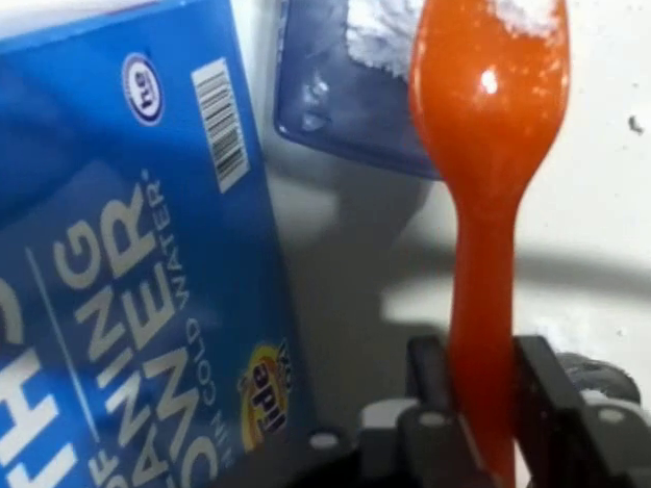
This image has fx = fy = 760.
[request] am i right that pixel column 223, row 179 is further from camera than pixel column 13, row 121
True or false?
[reply] true
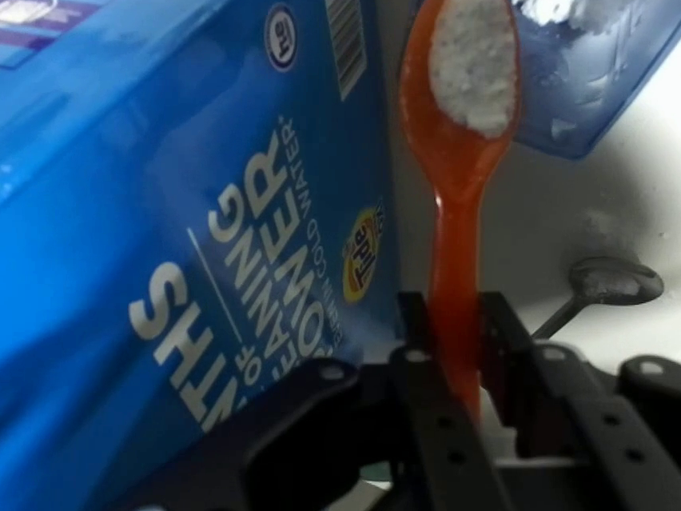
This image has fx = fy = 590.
[request] am i right that pixel column 245, row 309 is further from camera than pixel column 523, row 243
True or false?
[reply] false
